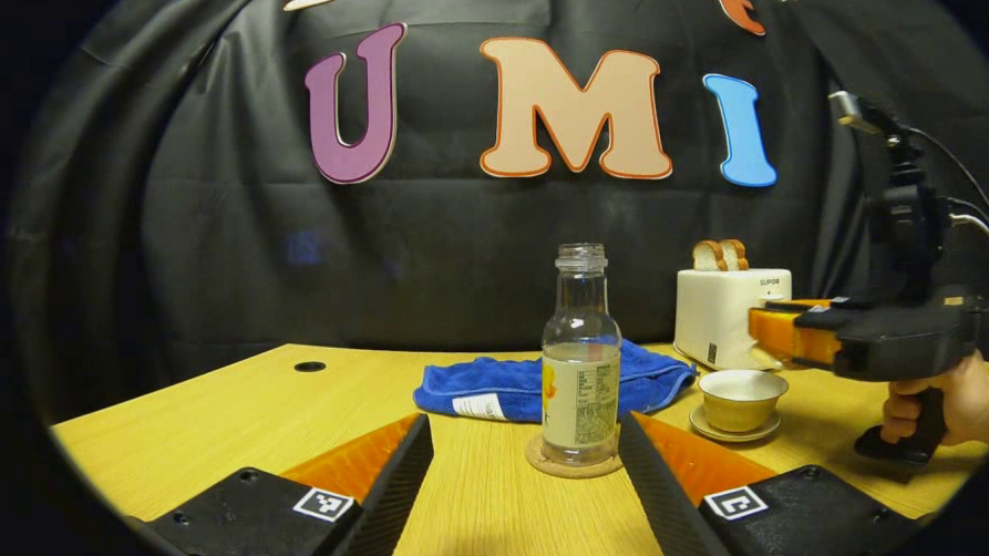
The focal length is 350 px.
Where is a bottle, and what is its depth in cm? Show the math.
Pixel: (583, 330)
Edge pixels: (543, 353), (619, 356)
Size in pixels = √((619 − 543)² + (356 − 353)²) = 76 px
Real size ≈ 5.9 cm
Distance from the camera = focal length × real size ÷ size in pixels = 350 × 5.9 ÷ 76 = 27.2 cm
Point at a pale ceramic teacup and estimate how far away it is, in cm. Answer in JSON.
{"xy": [744, 391], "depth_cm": 28.3}
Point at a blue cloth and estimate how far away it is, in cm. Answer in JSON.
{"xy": [656, 374], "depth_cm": 39.1}
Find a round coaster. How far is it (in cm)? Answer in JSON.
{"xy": [573, 472], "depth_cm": 24.4}
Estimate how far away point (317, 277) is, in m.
0.612
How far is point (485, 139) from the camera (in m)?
0.591
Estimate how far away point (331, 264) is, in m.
0.614
